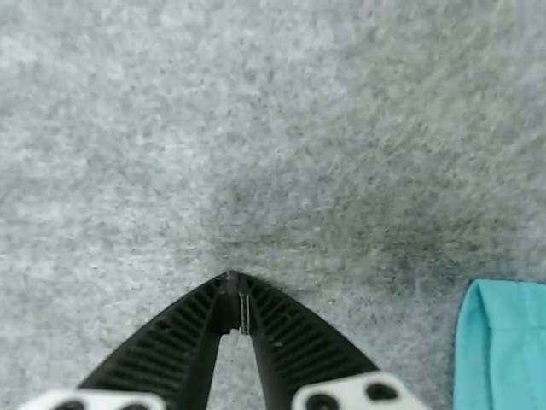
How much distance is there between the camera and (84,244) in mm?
116

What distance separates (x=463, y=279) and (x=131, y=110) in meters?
0.108

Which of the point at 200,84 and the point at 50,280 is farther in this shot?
the point at 50,280

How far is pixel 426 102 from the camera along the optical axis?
0.331 feet

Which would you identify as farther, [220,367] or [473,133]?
[220,367]

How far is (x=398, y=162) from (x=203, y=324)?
0.066m

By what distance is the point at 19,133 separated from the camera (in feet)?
0.345

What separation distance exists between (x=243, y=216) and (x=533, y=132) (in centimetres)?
8.1

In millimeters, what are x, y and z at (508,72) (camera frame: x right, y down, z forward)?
(61, -32, 98)

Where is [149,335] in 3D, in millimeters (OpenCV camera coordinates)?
(-27, 32, 92)

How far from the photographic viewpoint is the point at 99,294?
0.402 feet

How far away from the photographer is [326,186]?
0.109 meters

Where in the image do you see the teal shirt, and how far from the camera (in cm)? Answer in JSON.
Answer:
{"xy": [503, 342], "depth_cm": 11.7}

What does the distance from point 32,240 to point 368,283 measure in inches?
3.99

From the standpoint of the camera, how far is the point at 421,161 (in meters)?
0.106

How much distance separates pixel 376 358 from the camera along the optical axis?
5.11 inches

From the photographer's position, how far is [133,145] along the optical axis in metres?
0.106
